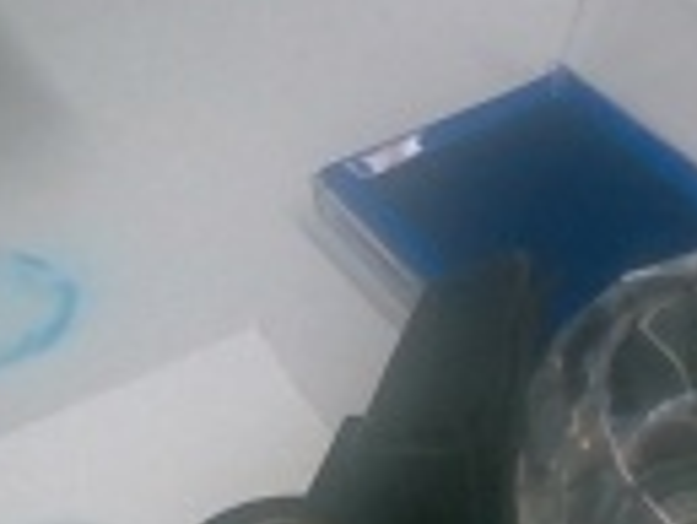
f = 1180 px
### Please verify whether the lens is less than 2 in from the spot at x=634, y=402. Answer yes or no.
no

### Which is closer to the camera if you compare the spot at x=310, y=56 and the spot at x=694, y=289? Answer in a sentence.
It looks like the spot at x=694, y=289 is nearer.

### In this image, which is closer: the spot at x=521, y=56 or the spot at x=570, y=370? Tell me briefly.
Going with the spot at x=570, y=370.

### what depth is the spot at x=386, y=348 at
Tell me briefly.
Estimated at 11.8 in.

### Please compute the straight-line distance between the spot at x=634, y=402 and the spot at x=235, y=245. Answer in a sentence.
I'd say 10.0 in.

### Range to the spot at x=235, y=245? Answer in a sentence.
I'd say 13.2 in.

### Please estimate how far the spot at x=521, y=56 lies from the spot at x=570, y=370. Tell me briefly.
About 12.4 in.

